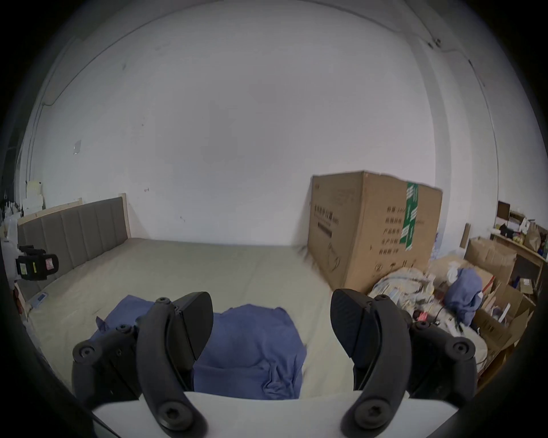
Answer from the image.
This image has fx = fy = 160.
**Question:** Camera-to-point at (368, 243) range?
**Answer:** 51.8 cm

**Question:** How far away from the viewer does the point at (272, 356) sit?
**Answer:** 31.2 cm

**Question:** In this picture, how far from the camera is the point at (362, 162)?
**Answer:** 104.8 cm

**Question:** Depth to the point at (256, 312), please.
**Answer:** 48.0 cm

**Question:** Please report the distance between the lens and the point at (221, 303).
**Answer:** 52.6 cm

